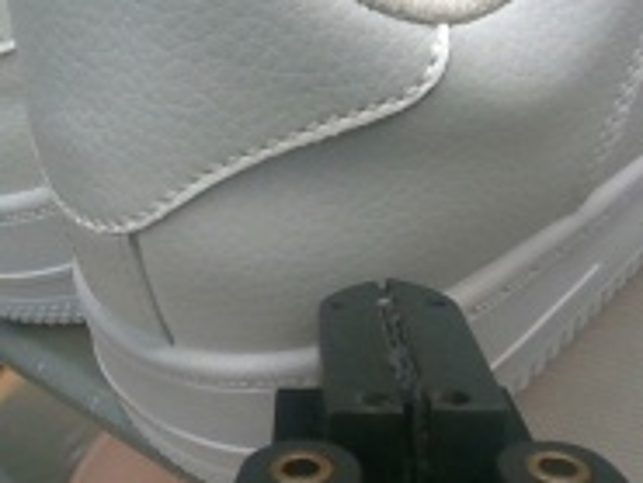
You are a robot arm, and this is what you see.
Q1. Estimate the camera's range to the spot at (262, 366).
A1. roughly 9.8 centimetres

Q2. At what distance from the camera does the spot at (470, 5) appear?
A2. roughly 9.6 centimetres

Q3. Tell me how far into the scene the spot at (547, 310) sits, measured from the camera.
A3. roughly 13.4 centimetres

Q4. distance from camera to the spot at (92, 74)?
A4. roughly 9.3 centimetres

Q5. How far from the camera would you say the spot at (5, 331) is?
A5. roughly 17.9 centimetres

